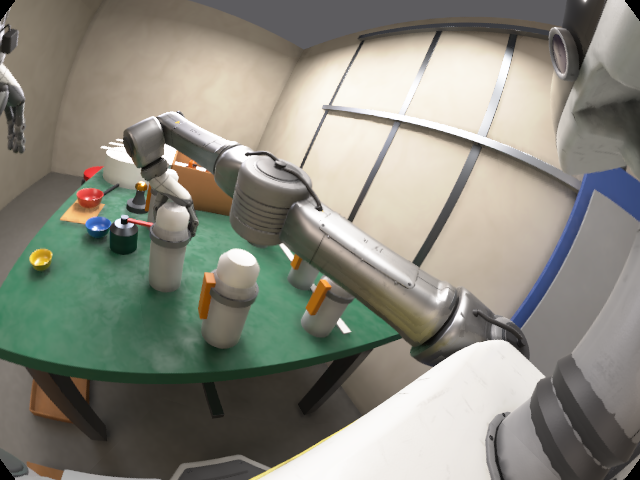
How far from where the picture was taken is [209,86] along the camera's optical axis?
90.98 inches

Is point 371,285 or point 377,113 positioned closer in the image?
point 371,285

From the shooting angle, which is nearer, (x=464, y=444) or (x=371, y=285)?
(x=464, y=444)

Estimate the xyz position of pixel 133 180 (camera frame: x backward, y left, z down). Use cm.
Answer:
(-78.8, 83.4, -26.6)

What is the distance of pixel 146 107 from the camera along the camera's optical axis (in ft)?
6.615

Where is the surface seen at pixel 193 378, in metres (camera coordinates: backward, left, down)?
(-0.345, 0.241, 0.264)

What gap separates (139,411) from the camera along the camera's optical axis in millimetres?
621

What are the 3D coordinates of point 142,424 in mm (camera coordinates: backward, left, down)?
(-576, 777, 807)

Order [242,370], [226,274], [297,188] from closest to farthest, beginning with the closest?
[297,188] → [226,274] → [242,370]

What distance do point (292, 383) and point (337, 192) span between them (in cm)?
129.6

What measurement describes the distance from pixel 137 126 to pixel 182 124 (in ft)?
0.316

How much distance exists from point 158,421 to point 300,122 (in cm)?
262.6

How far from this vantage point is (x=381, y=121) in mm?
1370

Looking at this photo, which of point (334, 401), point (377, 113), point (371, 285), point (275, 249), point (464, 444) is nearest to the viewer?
point (464, 444)

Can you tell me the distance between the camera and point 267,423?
90.6 centimetres

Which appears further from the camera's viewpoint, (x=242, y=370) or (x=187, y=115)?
(x=187, y=115)

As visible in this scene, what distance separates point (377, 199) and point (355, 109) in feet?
2.457

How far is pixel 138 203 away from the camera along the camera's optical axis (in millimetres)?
680

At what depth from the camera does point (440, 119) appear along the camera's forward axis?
3.398ft

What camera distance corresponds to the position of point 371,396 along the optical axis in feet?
3.728

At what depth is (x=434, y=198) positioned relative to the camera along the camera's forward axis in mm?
1049

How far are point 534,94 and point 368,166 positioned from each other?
1095mm

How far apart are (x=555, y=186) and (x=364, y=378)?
4.563ft
